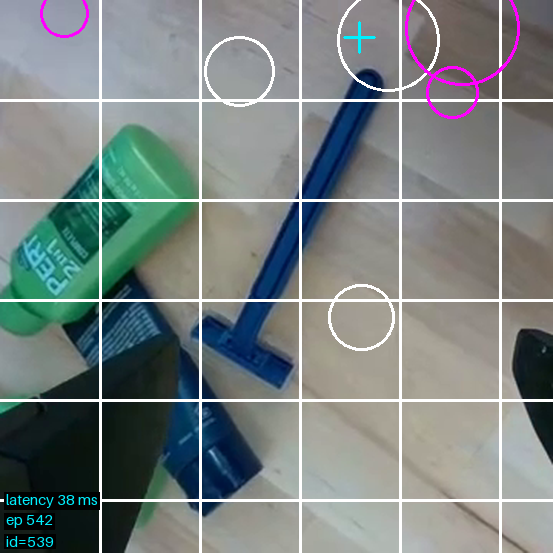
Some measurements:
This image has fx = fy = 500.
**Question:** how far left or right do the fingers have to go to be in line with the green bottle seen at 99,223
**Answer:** left: 8.5 centimetres

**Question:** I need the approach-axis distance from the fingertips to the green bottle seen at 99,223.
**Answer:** about 7.5 centimetres

